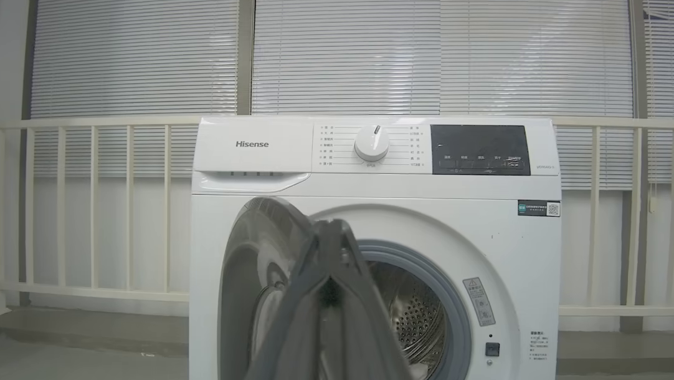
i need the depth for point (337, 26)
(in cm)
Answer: 114.0
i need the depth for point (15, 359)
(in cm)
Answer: 104.2
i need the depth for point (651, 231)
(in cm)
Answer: 125.0
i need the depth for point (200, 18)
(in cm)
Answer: 113.9
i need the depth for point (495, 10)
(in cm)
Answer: 113.1
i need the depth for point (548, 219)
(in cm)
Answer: 46.8
